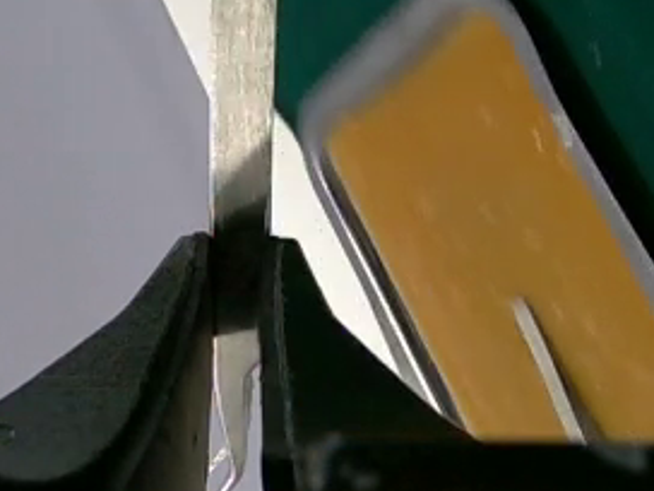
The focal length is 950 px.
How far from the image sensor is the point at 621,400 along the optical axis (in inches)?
14.07

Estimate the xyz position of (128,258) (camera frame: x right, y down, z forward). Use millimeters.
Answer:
(-120, 8, 571)

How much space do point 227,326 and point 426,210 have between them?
270 mm

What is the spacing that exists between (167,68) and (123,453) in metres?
0.552

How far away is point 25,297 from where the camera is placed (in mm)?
539

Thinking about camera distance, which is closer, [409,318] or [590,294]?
[590,294]

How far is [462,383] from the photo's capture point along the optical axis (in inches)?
17.45

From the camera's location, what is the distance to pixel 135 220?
57.6 cm

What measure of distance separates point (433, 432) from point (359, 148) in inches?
14.08

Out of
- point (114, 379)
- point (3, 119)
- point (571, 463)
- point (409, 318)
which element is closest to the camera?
point (571, 463)

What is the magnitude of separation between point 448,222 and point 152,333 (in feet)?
1.004

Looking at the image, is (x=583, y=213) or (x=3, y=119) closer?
(x=583, y=213)

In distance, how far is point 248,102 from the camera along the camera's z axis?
0.439 ft

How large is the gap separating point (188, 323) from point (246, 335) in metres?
0.038

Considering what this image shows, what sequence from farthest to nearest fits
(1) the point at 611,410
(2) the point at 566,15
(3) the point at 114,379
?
(1) the point at 611,410
(2) the point at 566,15
(3) the point at 114,379

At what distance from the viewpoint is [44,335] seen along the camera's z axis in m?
0.540

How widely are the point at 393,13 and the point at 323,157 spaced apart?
0.340 feet

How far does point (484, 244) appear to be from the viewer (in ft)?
1.268

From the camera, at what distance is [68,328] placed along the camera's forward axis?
0.546 m

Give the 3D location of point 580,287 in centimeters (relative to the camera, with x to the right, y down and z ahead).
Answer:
(9.1, 1.5, 34.9)

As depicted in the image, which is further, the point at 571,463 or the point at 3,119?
the point at 3,119

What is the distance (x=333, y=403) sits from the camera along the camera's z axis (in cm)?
8.5

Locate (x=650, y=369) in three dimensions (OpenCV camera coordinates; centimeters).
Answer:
(11.1, 4.2, 33.8)
